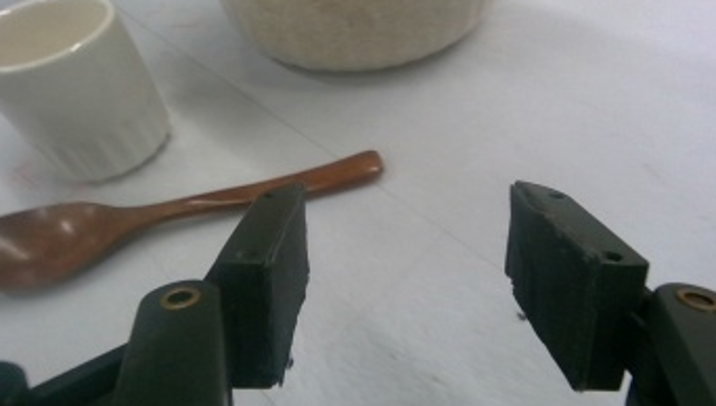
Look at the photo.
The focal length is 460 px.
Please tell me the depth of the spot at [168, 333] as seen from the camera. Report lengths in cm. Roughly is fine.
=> ~6 centimeters
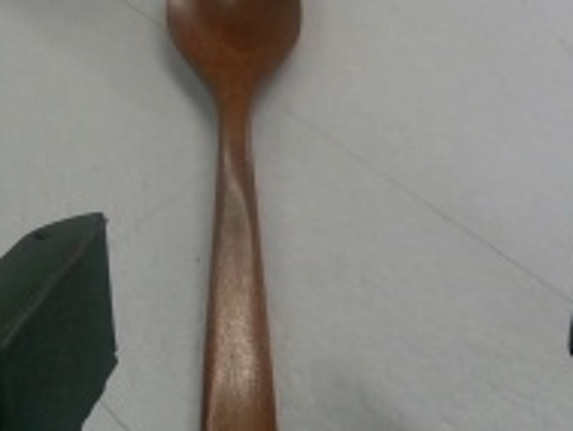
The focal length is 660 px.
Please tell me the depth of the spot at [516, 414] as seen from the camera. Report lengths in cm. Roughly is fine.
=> ~14 centimeters
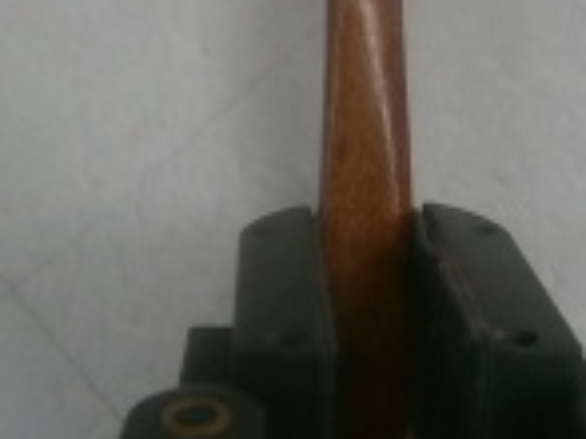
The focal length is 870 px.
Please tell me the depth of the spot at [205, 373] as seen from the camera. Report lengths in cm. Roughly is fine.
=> ~8 centimeters
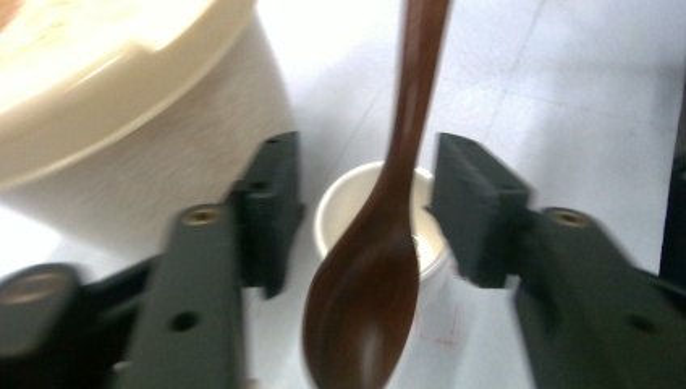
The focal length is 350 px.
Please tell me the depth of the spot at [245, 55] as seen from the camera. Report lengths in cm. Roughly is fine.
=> ~17 centimeters
